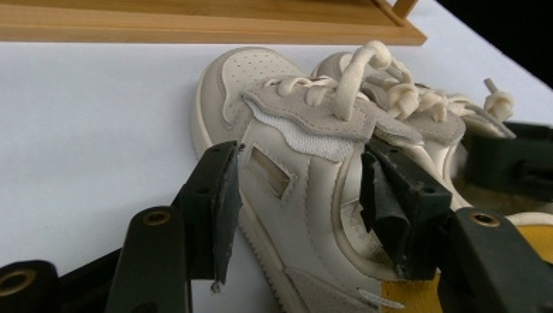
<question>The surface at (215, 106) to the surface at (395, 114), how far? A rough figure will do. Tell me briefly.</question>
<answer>Around 8cm.</answer>
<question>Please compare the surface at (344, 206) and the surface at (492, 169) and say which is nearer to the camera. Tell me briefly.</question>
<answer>Should be the surface at (344, 206).</answer>
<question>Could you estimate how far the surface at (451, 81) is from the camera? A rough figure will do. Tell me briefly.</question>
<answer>The depth is 31cm.</answer>
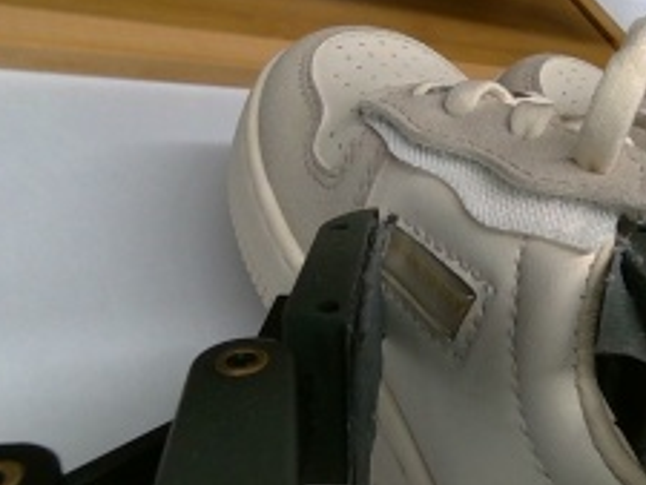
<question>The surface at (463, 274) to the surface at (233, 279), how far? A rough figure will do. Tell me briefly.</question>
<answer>Around 10cm.</answer>
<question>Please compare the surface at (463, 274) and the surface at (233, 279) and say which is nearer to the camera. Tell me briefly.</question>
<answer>Should be the surface at (463, 274).</answer>
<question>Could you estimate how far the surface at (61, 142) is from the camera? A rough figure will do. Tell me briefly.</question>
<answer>The depth is 20cm.</answer>
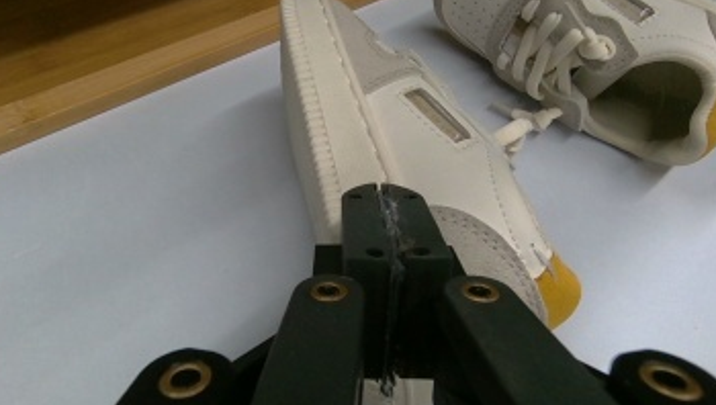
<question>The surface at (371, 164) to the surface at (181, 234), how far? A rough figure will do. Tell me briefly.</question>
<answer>Around 10cm.</answer>
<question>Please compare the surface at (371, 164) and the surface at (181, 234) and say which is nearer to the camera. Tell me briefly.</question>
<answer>Should be the surface at (371, 164).</answer>
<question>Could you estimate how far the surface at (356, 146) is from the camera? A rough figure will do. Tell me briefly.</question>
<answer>The depth is 13cm.</answer>
